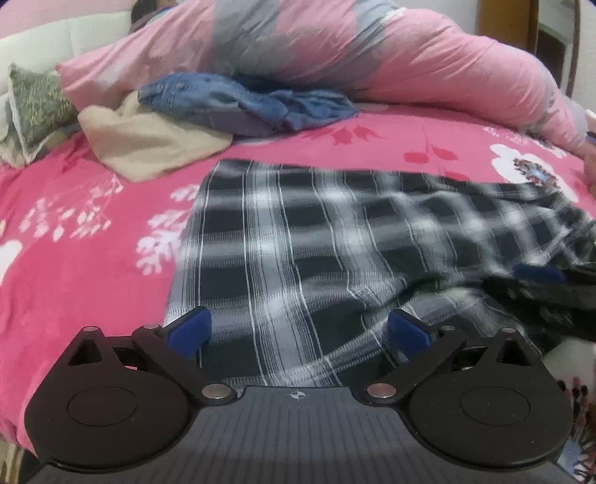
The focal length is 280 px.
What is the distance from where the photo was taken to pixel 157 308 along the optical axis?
6.57 inches

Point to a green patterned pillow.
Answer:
(37,100)

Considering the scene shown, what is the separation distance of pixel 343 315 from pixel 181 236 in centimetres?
14.9

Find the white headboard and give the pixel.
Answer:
[37,33]

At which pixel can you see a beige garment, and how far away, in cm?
(149, 145), 33.3 cm

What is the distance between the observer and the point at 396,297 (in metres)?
0.16

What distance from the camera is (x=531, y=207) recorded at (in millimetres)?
247

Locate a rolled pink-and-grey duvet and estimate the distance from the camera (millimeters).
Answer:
[372, 51], 445 millimeters

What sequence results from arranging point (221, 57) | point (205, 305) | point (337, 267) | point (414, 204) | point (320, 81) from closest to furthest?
point (205, 305) → point (337, 267) → point (414, 204) → point (221, 57) → point (320, 81)

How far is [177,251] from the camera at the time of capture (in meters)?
0.21

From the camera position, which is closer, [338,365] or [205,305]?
[338,365]

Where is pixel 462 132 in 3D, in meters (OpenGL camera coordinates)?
(0.351, 0.246, -0.492)

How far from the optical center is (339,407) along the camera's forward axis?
57 millimetres

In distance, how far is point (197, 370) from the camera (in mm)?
68

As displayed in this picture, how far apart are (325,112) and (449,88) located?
31.7 centimetres

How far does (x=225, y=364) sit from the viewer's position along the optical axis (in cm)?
13.0

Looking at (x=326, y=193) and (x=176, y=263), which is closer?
(x=176, y=263)

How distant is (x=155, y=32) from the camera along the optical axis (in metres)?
0.36

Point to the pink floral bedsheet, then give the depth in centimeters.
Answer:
[75,260], 19.6 centimeters

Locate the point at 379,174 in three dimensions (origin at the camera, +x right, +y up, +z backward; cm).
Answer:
(8.4, 7.5, -27.7)

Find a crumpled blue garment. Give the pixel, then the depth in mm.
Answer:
(246,100), 354 mm

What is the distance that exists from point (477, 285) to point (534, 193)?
21.6 cm

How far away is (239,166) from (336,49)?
0.38 metres
